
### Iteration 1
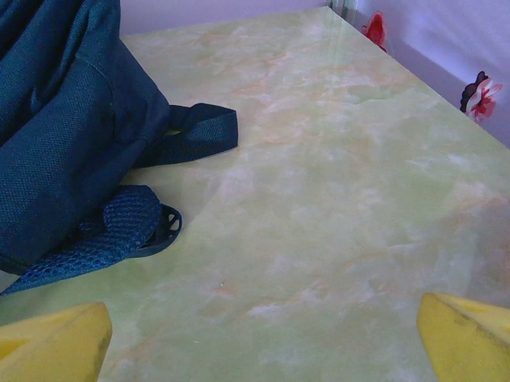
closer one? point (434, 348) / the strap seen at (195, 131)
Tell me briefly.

Should be point (434, 348).

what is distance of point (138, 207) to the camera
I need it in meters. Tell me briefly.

Approximately 0.163 meters.

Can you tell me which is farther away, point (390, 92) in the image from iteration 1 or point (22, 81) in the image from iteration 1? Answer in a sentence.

It would be point (390, 92) in the image from iteration 1.


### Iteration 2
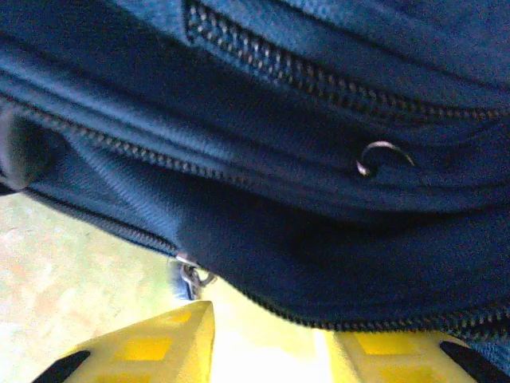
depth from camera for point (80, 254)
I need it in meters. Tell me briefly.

Around 0.159 meters.

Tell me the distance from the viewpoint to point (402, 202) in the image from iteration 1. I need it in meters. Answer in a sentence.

Point (402, 202) in the image from iteration 1 sits about 0.196 meters away.

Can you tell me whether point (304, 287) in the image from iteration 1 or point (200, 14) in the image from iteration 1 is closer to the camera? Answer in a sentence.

Point (304, 287) in the image from iteration 1 is closer to the camera.

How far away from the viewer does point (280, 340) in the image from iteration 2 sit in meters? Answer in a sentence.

The camera is 0.128 meters from point (280, 340) in the image from iteration 2.

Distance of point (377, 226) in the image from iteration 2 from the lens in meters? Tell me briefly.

Somewhere near 0.077 meters.

